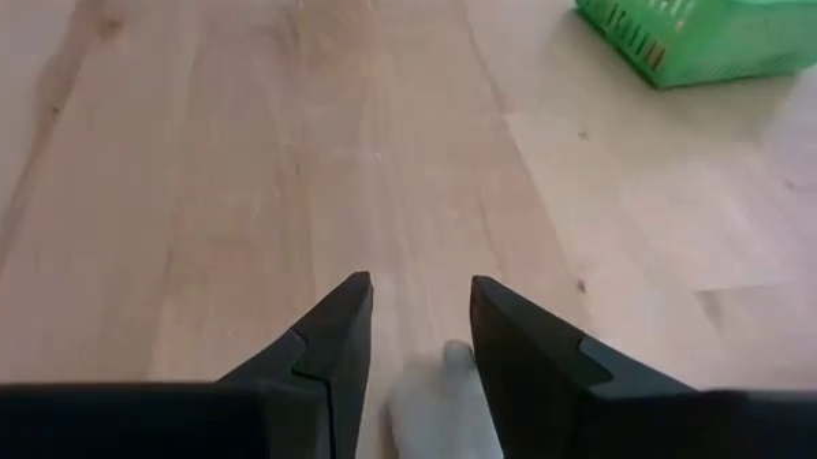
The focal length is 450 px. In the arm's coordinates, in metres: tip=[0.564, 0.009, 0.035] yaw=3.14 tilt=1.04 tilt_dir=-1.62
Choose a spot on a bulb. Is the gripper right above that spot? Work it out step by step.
Bulb: pixel (443, 403)
Going straight down, the gripper lands at: (406, 349)
Gap right in the image ≈ 0.010 m
Gap up in the image ≈ -0.016 m
Image right, in the arm's axes = (cos(yaw), sin(yaw)) = (cos(3.14), sin(3.14)) = (-1.000, 0.002)
Image up, in the arm's axes = (-sin(yaw), cos(yaw)) = (-0.002, -1.000)
Move = gap right * image right + gap up * image up = 0.010 * (-1.000, 0.002) + (-0.016) * (-0.002, -1.000) = (-0.010, 0.016) m
Goal = tip + move = (0.564, 0.009) + (-0.010, 0.016) = (0.554, 0.025) m
Length of the move = sqrt((-0.010)^2 + 0.016^2) = 0.019 m
Lined up (within 0.02 m)? 0.019 < 0.02, so yes
